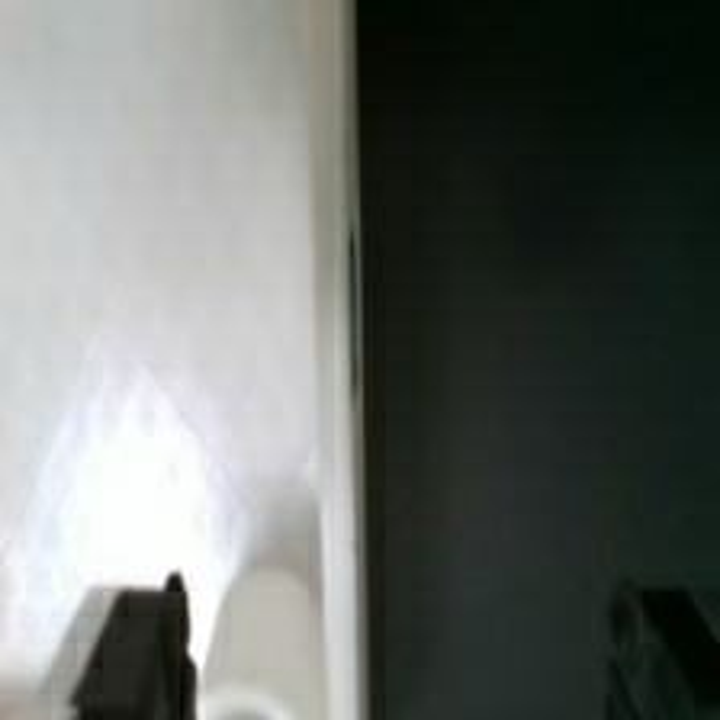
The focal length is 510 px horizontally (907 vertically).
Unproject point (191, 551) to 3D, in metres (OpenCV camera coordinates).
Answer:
(-0.048, 0.031, 0.140)

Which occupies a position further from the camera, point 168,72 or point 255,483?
point 255,483

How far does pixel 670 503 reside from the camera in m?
0.13

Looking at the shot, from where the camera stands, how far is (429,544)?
136 mm

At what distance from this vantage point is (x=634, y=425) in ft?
0.41

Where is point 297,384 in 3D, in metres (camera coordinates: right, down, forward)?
(-0.017, 0.004, 0.126)

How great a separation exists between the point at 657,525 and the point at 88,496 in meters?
0.15

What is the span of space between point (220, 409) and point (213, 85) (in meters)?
0.04

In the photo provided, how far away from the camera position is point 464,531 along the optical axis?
135mm

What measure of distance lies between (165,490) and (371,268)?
0.215 ft

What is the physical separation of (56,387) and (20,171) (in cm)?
3.2

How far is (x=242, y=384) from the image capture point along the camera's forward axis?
0.13 metres

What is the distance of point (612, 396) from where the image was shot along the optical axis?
0.12 m

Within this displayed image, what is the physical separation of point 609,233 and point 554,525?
44 millimetres

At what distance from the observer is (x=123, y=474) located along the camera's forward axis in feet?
0.45

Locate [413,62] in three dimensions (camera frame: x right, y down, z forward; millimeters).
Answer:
(10, -36, 111)

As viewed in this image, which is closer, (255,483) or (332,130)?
(332,130)

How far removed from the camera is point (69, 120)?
11.6cm

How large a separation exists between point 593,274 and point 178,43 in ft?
0.32

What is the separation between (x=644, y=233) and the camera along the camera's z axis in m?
0.12

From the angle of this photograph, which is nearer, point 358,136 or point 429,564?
point 358,136
